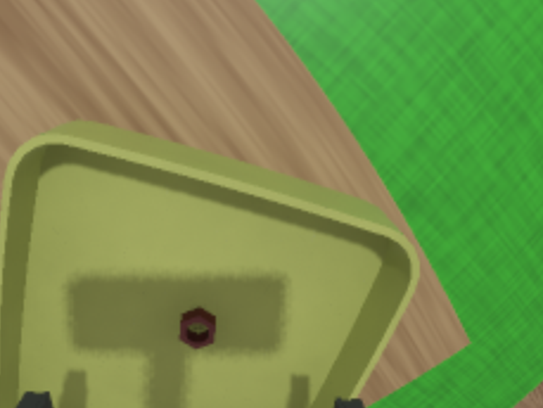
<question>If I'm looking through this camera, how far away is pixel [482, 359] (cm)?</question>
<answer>about 24.1 cm</answer>
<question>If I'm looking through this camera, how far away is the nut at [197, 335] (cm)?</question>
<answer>about 21.0 cm</answer>
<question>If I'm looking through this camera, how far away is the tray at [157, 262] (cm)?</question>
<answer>about 20.0 cm</answer>
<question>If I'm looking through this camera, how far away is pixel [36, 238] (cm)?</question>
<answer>about 19.1 cm</answer>
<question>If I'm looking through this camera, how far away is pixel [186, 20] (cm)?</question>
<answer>about 17.3 cm</answer>
